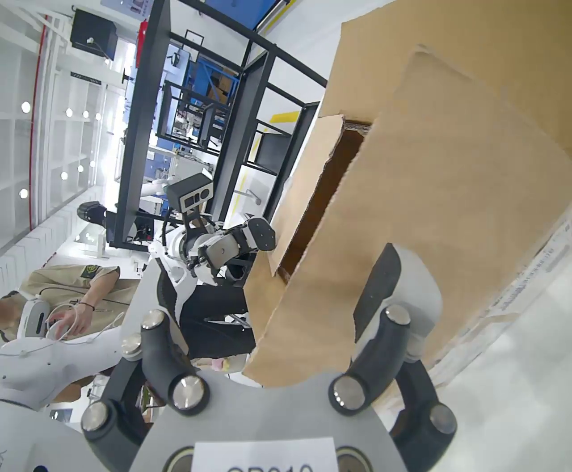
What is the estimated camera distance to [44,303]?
2.403 feet

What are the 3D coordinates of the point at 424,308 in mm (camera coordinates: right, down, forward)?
(53, 27, 75)

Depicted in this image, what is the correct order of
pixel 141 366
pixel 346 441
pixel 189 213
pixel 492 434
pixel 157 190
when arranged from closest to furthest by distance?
1. pixel 346 441
2. pixel 141 366
3. pixel 492 434
4. pixel 189 213
5. pixel 157 190

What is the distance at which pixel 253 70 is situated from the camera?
33.68 inches

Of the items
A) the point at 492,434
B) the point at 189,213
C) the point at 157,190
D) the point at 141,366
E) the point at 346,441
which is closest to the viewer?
the point at 346,441

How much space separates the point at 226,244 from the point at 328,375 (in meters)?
0.304

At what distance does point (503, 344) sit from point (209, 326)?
3.097ft

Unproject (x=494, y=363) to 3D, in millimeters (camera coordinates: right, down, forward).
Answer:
(248, 147, 223)

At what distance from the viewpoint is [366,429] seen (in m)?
0.052

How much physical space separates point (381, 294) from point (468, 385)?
0.965 ft

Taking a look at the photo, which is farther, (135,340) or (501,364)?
(501,364)

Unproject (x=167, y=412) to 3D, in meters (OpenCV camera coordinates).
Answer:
(-0.028, 0.047, 0.055)

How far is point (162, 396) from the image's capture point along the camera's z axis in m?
0.060

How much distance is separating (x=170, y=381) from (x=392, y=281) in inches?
3.20

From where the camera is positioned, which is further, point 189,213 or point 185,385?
point 189,213

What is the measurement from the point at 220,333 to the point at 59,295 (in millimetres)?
621

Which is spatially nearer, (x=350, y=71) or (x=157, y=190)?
(x=350, y=71)

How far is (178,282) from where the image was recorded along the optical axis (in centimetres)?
47.0

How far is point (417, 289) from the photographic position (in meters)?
0.077

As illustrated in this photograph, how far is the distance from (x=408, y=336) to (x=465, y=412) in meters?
0.305

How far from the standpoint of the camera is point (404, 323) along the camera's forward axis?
0.226 ft

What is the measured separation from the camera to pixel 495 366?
221 millimetres

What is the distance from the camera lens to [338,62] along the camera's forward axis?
0.277 m
